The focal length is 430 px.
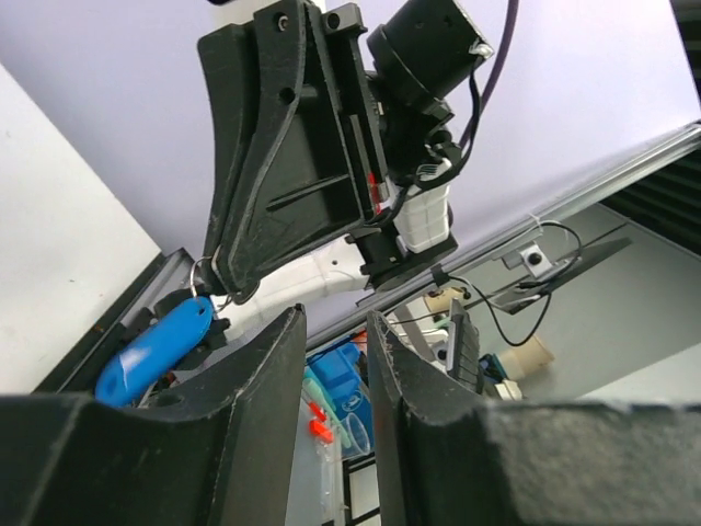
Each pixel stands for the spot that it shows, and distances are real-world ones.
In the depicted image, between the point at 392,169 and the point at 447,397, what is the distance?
0.851 feet

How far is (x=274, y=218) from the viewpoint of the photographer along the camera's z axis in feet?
0.560

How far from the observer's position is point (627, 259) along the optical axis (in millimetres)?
3298

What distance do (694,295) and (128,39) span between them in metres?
3.392

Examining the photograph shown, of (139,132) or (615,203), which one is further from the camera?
(615,203)

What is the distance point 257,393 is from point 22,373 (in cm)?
46.7

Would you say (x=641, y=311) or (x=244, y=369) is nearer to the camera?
(x=244, y=369)

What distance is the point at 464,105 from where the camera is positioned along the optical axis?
720mm

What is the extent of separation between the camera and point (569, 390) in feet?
8.772

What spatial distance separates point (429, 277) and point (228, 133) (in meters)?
0.666

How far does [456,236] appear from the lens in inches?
31.95

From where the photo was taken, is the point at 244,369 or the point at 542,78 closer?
the point at 244,369

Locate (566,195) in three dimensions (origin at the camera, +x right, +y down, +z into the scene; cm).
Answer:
(39.6, -13.1, 77.4)

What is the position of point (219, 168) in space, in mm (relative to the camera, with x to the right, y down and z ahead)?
(-53, -41, 176)

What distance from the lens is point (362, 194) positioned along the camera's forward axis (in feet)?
0.668

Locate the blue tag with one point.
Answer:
[154,349]

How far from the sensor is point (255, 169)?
165 millimetres

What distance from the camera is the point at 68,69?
67.3cm
